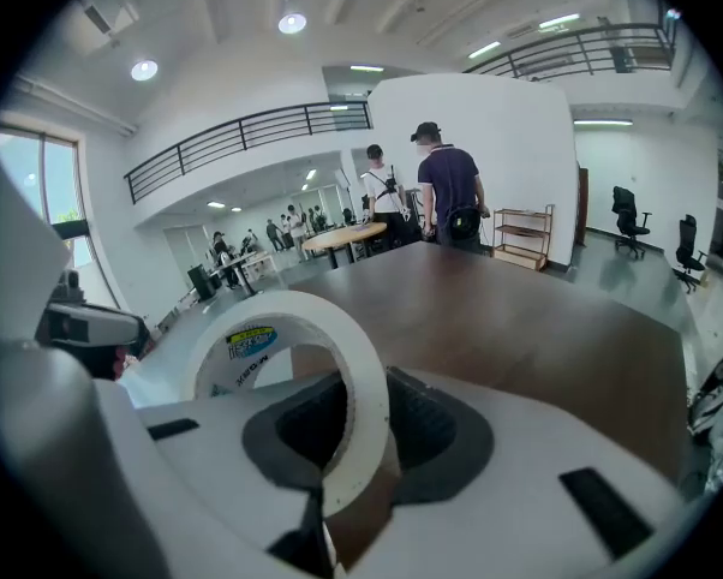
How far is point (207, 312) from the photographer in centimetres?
330.0

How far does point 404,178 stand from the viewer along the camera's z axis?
349.5cm

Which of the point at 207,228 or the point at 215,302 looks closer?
the point at 215,302

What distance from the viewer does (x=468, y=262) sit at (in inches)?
26.77

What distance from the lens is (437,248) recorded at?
0.910 metres

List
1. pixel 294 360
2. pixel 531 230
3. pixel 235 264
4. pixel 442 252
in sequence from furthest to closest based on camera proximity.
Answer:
pixel 235 264 > pixel 531 230 > pixel 442 252 > pixel 294 360

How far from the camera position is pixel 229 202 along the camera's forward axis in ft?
15.397

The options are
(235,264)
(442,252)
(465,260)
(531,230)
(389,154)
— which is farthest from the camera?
(389,154)

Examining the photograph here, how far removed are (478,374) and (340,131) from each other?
520.4 centimetres

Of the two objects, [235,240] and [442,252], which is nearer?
[442,252]

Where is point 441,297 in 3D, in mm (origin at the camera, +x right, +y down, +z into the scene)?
(244, 25, 524)

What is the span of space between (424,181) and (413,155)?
2571 mm

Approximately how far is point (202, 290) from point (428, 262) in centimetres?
575.1

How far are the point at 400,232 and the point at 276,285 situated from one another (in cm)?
286.2

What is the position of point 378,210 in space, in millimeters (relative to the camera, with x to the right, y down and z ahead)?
(217, -1005, 2184)

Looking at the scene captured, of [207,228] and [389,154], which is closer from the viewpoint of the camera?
[389,154]

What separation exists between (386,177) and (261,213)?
490.4 centimetres

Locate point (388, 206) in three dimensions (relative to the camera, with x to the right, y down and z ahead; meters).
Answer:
(0.333, -1.046, 2.121)

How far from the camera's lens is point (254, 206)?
502.8cm

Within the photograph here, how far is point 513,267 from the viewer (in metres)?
0.560

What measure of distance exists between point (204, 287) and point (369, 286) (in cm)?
553.7

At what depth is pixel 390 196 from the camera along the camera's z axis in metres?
2.057

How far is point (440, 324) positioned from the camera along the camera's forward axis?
425 millimetres
